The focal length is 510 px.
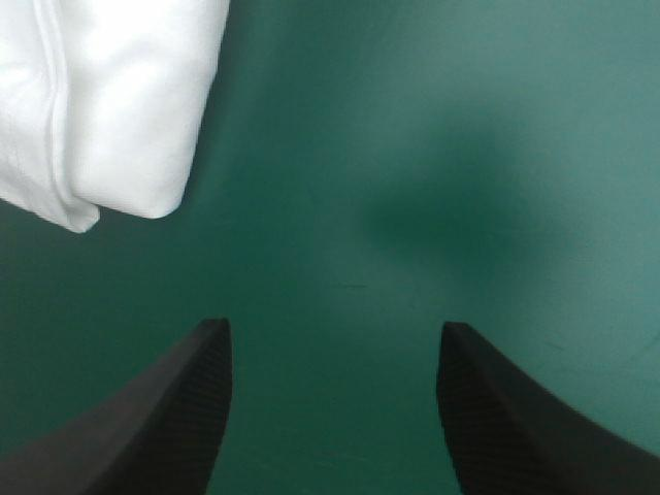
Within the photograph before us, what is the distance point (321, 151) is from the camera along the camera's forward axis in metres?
0.206

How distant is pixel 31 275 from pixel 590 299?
0.254 metres

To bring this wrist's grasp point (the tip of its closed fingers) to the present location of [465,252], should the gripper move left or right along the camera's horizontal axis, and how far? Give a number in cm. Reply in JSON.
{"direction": "right", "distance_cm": 5.2}

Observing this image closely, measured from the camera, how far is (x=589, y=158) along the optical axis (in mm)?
182

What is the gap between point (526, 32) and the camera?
18.0 cm

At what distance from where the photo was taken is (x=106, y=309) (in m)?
0.247

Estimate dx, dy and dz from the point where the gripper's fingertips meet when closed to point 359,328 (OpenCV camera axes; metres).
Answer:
(0.011, 0.012, 0.093)

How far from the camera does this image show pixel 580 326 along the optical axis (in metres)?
0.192

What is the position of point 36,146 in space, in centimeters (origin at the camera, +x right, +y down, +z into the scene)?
(-10.9, -2.9, 19.1)

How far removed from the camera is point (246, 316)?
0.228 m

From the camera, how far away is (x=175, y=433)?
0.277ft

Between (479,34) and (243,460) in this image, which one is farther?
(243,460)

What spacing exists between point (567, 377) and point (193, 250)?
0.534 ft

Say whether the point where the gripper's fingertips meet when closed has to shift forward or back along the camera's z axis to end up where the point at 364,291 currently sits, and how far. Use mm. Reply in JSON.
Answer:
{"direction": "forward", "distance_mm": 89}

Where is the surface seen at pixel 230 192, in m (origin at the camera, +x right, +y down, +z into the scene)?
(-0.043, -0.014, 0.220)

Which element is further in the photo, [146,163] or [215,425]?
[146,163]

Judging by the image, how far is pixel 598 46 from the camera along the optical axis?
0.176 metres

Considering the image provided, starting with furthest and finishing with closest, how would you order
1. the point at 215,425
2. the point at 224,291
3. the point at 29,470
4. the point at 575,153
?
the point at 224,291
the point at 575,153
the point at 215,425
the point at 29,470

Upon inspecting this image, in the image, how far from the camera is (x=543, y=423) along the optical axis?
3.06 inches

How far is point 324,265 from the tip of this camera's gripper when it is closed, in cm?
9.3

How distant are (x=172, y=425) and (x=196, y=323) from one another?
0.516 ft

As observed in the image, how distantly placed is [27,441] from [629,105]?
326mm

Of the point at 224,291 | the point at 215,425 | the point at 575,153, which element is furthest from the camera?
the point at 224,291

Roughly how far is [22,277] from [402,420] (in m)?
0.198

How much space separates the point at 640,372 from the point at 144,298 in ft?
0.685

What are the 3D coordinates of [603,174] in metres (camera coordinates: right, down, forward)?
(0.097, -0.017, 0.182)

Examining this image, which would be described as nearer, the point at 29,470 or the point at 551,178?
the point at 29,470
